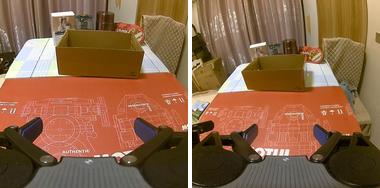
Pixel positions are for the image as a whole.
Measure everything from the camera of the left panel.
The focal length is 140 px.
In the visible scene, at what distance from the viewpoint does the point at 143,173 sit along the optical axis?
0.053m

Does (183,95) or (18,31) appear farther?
(18,31)

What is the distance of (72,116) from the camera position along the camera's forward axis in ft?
1.381

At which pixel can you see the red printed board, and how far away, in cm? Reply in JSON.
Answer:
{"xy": [92, 100], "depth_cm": 47.5}

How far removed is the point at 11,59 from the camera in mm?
1503

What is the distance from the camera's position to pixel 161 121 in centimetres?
41.1

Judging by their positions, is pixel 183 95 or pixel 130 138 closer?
pixel 130 138

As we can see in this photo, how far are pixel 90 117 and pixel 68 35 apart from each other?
0.446m

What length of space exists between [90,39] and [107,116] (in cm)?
42.1

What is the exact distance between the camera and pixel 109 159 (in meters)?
0.063

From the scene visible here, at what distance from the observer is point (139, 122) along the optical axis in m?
0.127

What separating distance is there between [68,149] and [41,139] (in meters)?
0.080

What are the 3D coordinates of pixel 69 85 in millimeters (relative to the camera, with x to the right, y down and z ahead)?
(-93, -33, 531)

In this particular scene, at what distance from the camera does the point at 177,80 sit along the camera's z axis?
1.912ft

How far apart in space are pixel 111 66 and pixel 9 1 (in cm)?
159.8

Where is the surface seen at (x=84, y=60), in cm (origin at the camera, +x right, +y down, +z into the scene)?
(-3.6, -12.4, 52.0)

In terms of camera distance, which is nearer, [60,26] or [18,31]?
[60,26]

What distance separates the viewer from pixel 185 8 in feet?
2.634
